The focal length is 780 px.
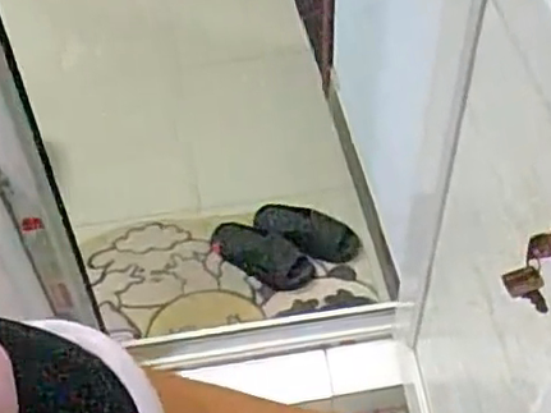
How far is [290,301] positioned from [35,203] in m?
0.74

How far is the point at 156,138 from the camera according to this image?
1844mm

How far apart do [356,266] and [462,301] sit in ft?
1.16

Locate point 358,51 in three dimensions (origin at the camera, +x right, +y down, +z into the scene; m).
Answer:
(0.151, -0.279, 1.419)

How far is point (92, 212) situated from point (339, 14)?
29.55 inches

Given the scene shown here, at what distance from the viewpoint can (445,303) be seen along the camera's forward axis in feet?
4.43

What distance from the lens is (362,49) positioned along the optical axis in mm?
1408

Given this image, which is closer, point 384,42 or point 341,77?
point 384,42

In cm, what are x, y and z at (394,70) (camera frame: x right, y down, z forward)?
(21.1, -24.0, 138.7)

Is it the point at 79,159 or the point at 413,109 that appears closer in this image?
the point at 413,109

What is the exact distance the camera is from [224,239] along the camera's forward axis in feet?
5.67

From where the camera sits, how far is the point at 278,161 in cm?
174.5

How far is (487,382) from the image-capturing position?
1.35 meters

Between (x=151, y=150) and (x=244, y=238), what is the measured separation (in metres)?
0.31

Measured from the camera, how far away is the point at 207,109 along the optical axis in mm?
1775

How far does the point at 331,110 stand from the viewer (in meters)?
1.65

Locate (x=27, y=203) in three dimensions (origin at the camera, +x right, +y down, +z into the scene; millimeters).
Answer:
(-325, -3, 1044)

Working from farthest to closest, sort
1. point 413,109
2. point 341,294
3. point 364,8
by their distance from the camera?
point 341,294, point 413,109, point 364,8

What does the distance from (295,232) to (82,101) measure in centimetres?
55.0

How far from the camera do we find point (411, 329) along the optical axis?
4.520 feet

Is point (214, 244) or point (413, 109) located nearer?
point (413, 109)

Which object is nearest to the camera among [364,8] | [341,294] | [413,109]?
[364,8]

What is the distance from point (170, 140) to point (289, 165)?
0.31 metres
